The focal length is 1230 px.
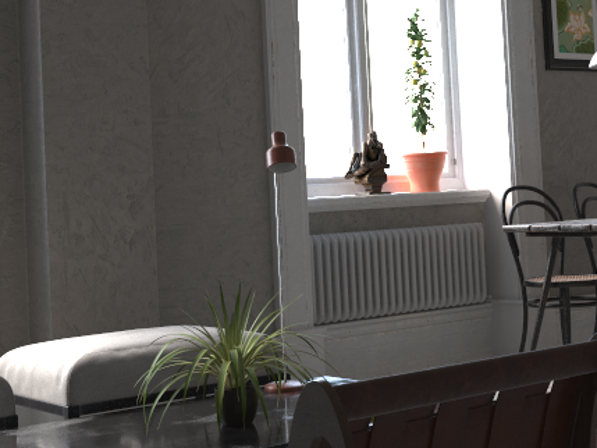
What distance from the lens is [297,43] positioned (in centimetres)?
567

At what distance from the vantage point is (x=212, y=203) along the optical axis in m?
5.42

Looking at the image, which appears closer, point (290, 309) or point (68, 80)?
point (68, 80)

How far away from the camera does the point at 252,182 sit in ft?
18.2

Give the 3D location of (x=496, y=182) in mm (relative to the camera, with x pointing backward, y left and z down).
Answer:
(-6599, -1064, -221)

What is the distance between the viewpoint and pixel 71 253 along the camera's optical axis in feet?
15.8

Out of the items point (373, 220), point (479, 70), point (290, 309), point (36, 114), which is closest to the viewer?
point (36, 114)

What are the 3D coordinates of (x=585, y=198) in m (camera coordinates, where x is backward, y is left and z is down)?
(-6.86, -1.61, -0.14)

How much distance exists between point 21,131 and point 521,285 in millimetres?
2630

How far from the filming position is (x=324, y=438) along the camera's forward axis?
1.45 meters

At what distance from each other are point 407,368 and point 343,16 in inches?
72.8

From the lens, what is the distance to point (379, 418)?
1493 mm

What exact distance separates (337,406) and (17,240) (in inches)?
147

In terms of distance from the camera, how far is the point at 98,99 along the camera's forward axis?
4.88 m

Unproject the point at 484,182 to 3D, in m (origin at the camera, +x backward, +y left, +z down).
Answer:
(-6.67, -1.01, -0.22)

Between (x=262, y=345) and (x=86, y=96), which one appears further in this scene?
(x=86, y=96)

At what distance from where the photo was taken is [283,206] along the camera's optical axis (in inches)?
221

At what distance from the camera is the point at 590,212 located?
22.6ft

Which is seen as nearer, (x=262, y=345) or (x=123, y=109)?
(x=262, y=345)

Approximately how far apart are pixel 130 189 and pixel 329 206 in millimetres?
1332

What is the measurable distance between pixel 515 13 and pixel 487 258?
1.33 m

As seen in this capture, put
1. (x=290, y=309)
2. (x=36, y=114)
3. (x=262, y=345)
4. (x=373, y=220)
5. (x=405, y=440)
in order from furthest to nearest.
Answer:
(x=373, y=220) → (x=290, y=309) → (x=36, y=114) → (x=262, y=345) → (x=405, y=440)

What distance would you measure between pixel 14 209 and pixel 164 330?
0.95 meters
